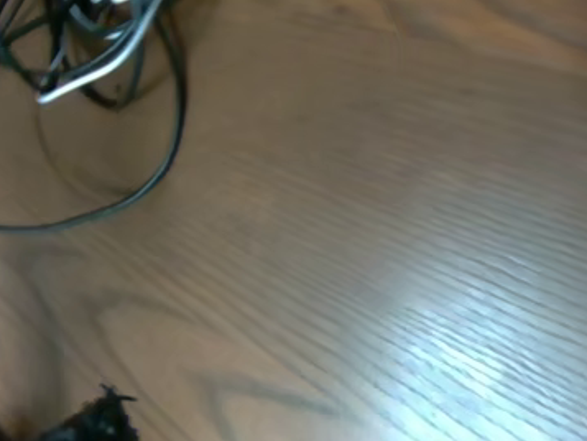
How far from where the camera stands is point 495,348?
0.214 meters

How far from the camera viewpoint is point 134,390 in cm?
36.4

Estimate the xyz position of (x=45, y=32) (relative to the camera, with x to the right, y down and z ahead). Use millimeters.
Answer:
(-163, -125, 386)

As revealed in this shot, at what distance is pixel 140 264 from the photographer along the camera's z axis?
349 mm

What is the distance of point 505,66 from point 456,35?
0.025m

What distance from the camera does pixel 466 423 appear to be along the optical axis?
225 millimetres

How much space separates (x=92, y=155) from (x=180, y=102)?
87mm

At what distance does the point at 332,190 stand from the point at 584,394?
0.141m

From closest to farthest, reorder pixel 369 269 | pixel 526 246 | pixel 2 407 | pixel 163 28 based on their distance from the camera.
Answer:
pixel 526 246, pixel 369 269, pixel 163 28, pixel 2 407

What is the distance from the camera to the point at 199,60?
30.3 cm

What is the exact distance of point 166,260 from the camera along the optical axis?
1.095 ft

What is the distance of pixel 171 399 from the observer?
13.48 inches

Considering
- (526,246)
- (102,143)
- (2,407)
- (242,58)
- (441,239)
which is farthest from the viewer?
(2,407)

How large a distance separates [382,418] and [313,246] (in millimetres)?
90

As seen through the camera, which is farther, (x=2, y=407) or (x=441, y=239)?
(x=2, y=407)

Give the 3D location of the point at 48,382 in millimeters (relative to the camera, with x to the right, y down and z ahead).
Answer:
(-180, 122, 426)

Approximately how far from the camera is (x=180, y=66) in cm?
31.2

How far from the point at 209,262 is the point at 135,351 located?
9.4cm

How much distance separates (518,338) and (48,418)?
0.370 m

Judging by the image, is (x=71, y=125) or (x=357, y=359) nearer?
(x=357, y=359)

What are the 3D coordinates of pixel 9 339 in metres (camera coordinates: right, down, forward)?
(-0.221, 0.095, 0.454)

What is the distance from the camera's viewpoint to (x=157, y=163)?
1.087 feet

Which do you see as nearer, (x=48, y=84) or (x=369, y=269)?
(x=369, y=269)
